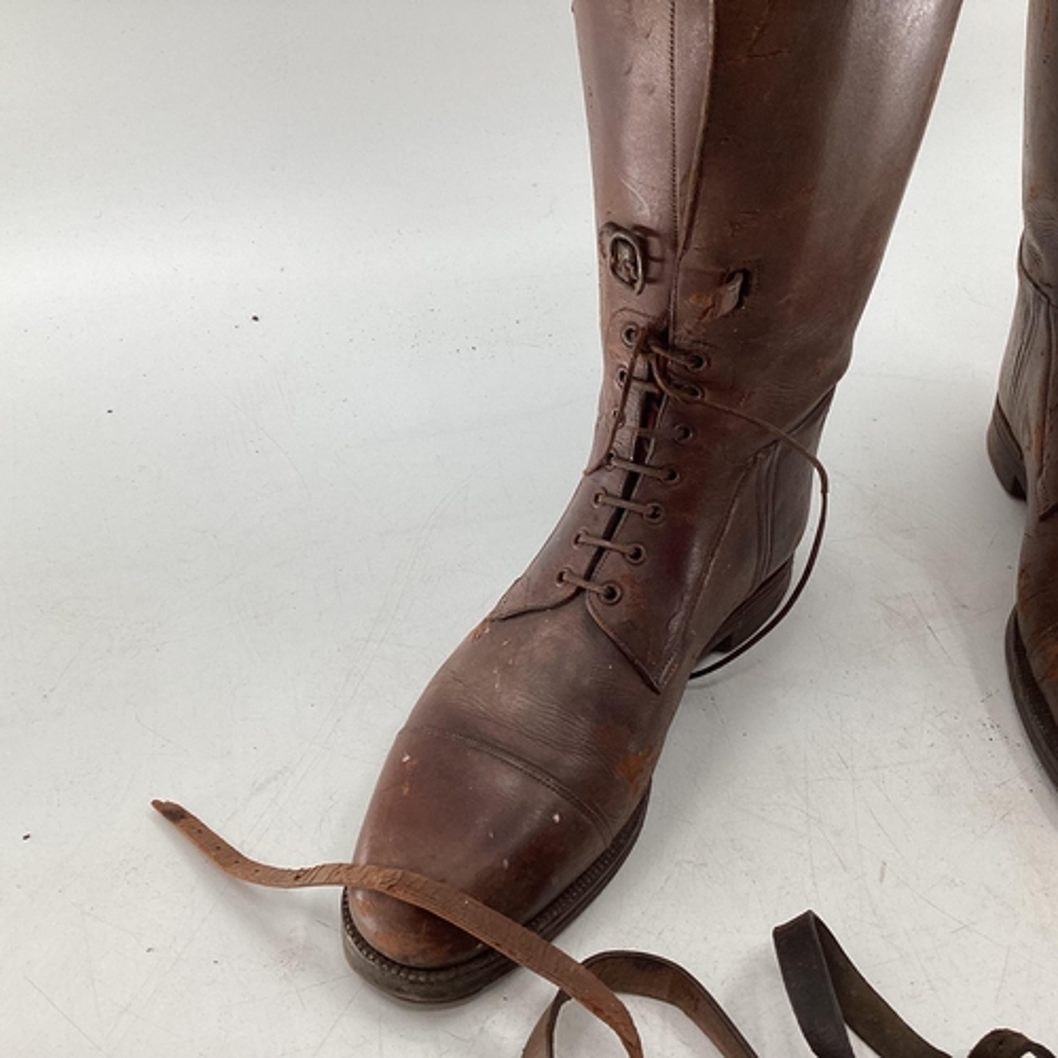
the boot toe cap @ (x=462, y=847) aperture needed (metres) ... 0.08
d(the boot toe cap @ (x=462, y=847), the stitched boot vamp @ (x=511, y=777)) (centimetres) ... 3
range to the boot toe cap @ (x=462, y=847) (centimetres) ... 65
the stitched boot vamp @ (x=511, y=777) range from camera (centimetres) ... 66
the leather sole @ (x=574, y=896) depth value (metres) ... 0.67
